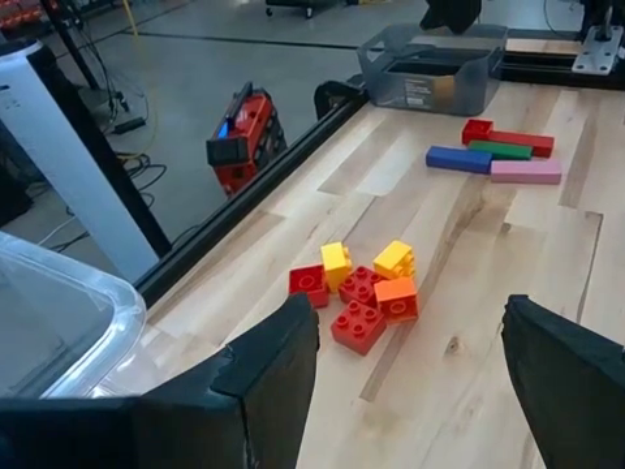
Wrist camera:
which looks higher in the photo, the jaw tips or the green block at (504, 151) the green block at (504, 151)
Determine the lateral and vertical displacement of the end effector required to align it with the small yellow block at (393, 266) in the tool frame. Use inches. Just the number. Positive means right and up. (0.2, -3.5)
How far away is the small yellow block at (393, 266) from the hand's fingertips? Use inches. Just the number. 9.8
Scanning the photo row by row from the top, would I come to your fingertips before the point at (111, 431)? yes
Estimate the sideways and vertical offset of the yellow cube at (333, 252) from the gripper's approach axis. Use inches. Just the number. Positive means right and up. (-1.8, -3.4)
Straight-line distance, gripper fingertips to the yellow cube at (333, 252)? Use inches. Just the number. 10.8
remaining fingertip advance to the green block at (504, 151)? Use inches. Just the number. 15.8
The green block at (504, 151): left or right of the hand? right
